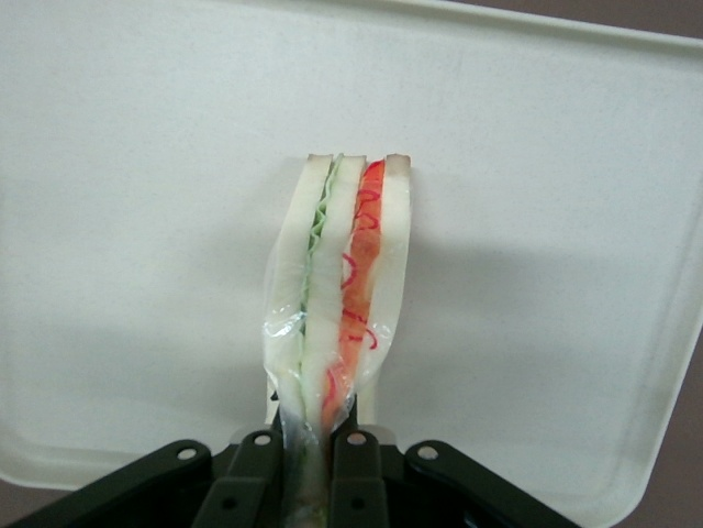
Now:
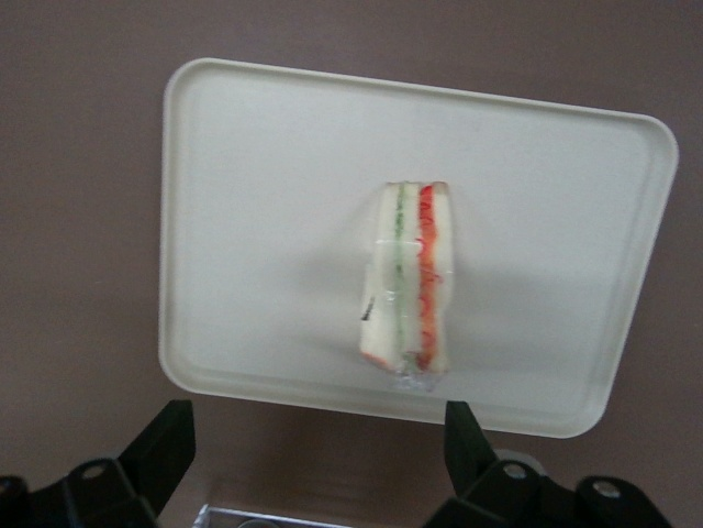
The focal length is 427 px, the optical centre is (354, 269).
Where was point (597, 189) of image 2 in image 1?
[639, 167]
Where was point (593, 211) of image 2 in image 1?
[633, 201]
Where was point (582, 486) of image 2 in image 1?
on the gripper
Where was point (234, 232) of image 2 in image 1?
[73, 236]
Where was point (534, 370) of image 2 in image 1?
[540, 436]
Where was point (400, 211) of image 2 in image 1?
[326, 201]
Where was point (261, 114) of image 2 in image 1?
[102, 41]
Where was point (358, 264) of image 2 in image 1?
[273, 285]
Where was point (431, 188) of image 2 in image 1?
[381, 164]
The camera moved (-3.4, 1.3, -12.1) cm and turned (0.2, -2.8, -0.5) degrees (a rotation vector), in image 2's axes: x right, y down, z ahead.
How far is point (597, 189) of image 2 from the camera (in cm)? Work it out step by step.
Match in image 1: (639, 167)
Lens distortion: small
Corrected for the turn = (639, 167) rotated by (-0.2, 2.8, 0.5) degrees = (671, 168)
Disparity in x = 671 − 597 = 74 px
Pixels from centre = 671 − 354 = 317 px
Depth = (focal length × move right − pixels from centre × move ahead) ÷ disparity = (427 × (-3.4) − 317 × (-12.1)) ÷ 74 = (-1451.8 − (-3835.7)) ÷ 74 = 2383.9 ÷ 74 = 32.2 cm
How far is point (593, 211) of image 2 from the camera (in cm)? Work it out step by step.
Match in image 1: (633, 201)
Lens distortion: small
Corrected for the turn = (633, 201) rotated by (-0.2, 2.8, 0.5) degrees = (664, 203)
Disparity in x = 664 − 593 = 71 px
Pixels from centre = 664 − 354 = 310 px
Depth = (focal length × move right − pixels from centre × move ahead) ÷ disparity = (427 × (-3.4) − 310 × (-12.1)) ÷ 71 = (-1451.8 − (-3751)) ÷ 71 = 2299.2 ÷ 71 = 32.4 cm
